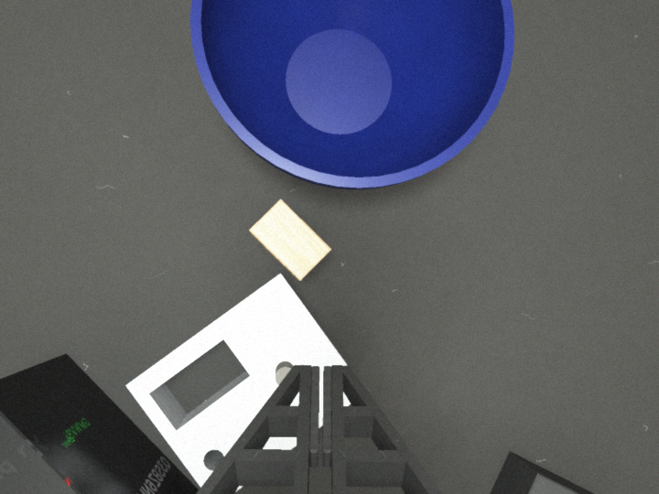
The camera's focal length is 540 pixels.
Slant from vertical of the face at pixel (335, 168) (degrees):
29°
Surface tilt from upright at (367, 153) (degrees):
39°
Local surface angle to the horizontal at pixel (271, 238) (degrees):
0°
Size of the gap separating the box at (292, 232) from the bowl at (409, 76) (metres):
0.012 m
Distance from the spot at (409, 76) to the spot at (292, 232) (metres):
0.120 m
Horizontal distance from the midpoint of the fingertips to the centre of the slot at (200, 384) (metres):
0.058 m
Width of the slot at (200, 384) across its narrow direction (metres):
0.023 m
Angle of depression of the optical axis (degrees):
84°
